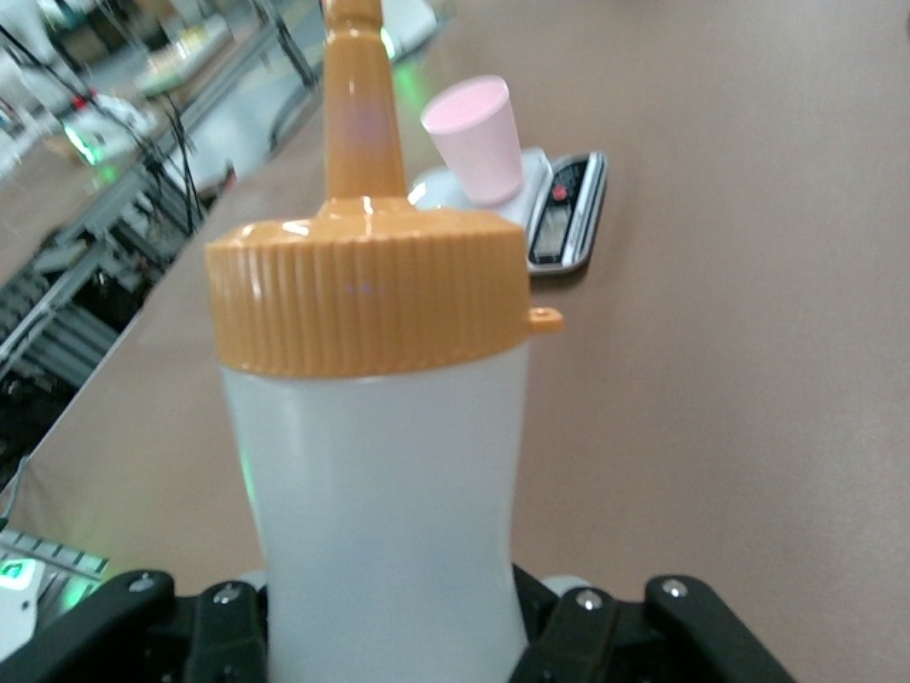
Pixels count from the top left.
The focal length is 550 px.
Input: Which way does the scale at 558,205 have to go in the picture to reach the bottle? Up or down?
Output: down
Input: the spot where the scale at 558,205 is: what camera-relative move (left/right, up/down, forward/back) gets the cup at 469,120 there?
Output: 7.8 centimetres right, 6.2 centimetres down and 3.1 centimetres forward
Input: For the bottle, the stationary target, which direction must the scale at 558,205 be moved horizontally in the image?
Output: left
